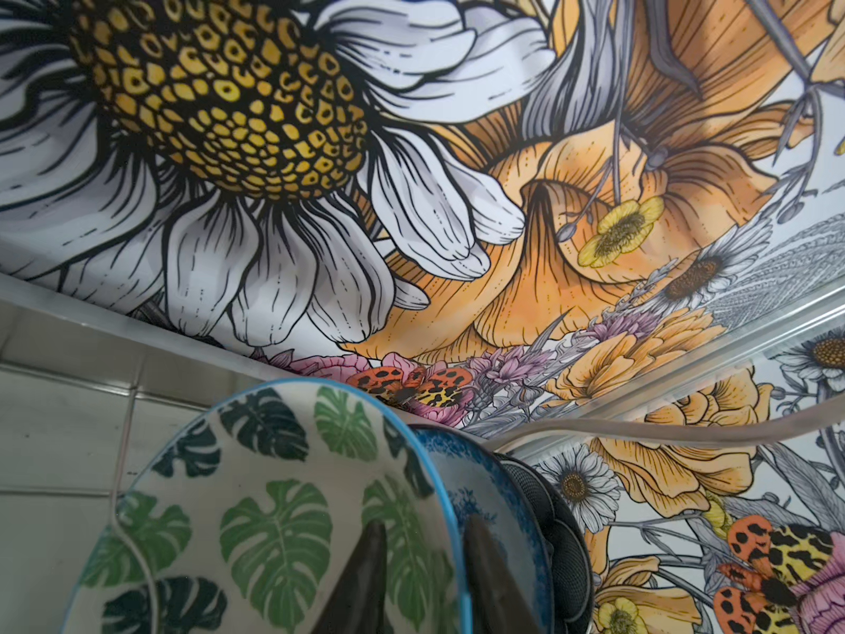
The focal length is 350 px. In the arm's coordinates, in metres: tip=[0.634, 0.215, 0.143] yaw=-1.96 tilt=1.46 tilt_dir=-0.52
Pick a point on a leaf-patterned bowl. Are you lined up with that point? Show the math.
Leaf-patterned bowl: pixel (246, 511)
Where the gripper would land if lowered vertically: (421, 539)
Gap right in the image ≈ -0.017 m
Gap up in the image ≈ 0.024 m
Image right, in the arm's axes = (cos(yaw), sin(yaw)) = (cos(-1.96), sin(-1.96)) = (-0.379, -0.925)
Image up, in the arm's axes = (-sin(yaw), cos(yaw)) = (0.925, -0.379)
Move = gap right × image right + gap up × image up = -0.017 × (-0.379, -0.925) + 0.024 × (0.925, -0.379) = (0.029, 0.007) m
Goal = tip + move = (0.634, 0.215) + (0.029, 0.007) = (0.663, 0.222) m
Distance to move = √(0.029² + 0.007²) = 0.030 m
Lined up (within 0.02 m)? 0.030 ≥ 0.02, so no
